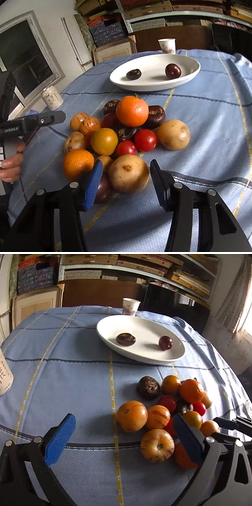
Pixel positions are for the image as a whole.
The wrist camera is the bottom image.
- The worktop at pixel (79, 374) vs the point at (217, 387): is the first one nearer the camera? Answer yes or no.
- yes
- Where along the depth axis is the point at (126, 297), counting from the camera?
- 106.4 centimetres
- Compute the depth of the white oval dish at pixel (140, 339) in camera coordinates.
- 33.8 centimetres
